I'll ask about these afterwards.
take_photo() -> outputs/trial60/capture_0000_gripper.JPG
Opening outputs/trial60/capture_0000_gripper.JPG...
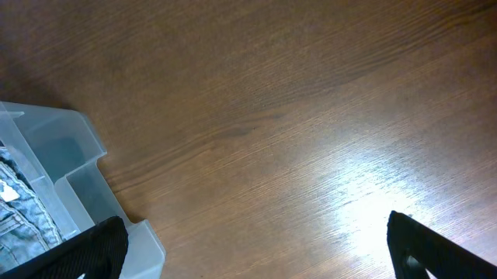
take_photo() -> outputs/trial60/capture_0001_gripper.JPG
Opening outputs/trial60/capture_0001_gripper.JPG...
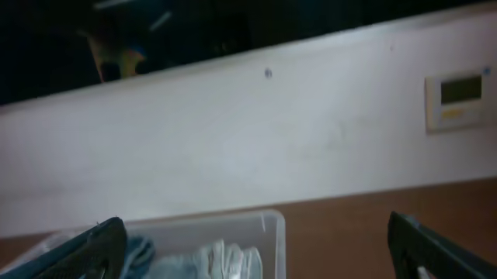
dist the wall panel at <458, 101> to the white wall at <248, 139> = 47.8 cm.
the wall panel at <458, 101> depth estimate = 55.3 cm.
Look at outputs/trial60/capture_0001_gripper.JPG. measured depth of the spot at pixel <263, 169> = 64.1 cm.
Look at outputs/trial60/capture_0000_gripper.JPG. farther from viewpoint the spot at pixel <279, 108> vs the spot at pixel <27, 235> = The spot at pixel <279, 108>.
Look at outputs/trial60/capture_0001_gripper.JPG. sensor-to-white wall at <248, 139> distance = 62.8 cm.
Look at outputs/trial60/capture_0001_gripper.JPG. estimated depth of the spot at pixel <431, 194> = 56.7 cm.
